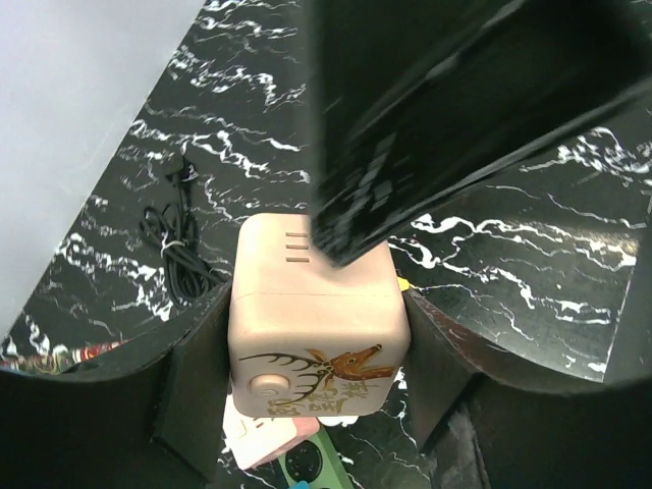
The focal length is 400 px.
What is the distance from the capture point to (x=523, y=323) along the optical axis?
0.378 m

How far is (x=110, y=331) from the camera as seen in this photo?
0.519 meters

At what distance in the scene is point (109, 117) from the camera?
0.613m

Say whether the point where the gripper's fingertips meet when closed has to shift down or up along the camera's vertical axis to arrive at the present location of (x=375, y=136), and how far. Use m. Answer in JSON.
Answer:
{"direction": "up", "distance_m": 0.043}

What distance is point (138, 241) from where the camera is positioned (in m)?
0.557

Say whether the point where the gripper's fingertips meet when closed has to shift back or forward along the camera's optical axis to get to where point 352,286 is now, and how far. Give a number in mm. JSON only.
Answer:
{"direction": "back", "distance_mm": 23}

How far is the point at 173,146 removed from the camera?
1.963 ft

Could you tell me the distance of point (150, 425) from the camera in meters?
0.071

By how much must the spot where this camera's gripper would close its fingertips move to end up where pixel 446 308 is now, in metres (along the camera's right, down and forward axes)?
(0.123, 0.042, 0.255)

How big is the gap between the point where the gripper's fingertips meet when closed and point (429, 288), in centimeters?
28.8

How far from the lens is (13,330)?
572mm

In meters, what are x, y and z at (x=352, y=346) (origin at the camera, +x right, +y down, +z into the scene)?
(0.008, 0.029, 0.118)

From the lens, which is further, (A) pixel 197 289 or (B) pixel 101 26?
(B) pixel 101 26

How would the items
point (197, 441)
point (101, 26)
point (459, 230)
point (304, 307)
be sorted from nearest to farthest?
point (197, 441), point (304, 307), point (459, 230), point (101, 26)

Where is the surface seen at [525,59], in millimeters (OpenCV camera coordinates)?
(35, -34, 70)

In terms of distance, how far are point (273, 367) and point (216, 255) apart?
16.11 inches

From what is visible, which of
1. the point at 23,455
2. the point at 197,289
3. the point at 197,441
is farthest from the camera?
the point at 197,289

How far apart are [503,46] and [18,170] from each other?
0.640 metres

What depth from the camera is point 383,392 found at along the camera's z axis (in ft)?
0.453

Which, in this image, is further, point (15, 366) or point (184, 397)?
point (15, 366)

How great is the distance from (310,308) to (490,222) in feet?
1.155

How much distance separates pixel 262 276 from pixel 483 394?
7.4 cm

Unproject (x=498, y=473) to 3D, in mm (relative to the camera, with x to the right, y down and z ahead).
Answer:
(31, 41, 72)

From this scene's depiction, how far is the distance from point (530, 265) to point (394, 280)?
317mm

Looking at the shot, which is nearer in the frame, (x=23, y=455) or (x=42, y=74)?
(x=23, y=455)

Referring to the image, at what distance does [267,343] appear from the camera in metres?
0.113

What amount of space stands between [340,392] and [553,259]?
1.106ft
